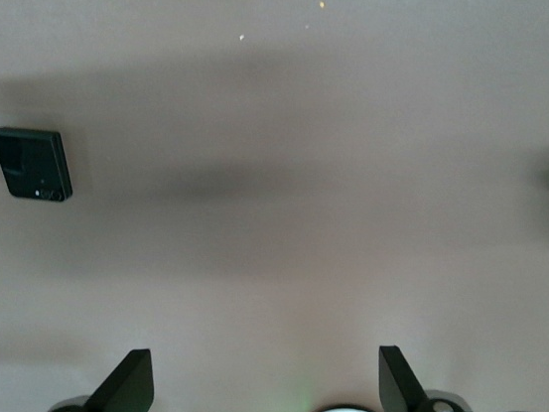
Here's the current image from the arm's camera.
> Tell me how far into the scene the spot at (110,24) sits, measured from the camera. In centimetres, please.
38.5 centimetres.
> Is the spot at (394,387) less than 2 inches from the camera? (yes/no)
No.
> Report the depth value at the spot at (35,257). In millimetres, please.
538 millimetres.
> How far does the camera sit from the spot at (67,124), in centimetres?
44.1 centimetres.
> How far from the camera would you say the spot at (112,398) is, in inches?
4.6 inches.
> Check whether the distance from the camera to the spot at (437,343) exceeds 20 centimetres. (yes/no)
Yes.
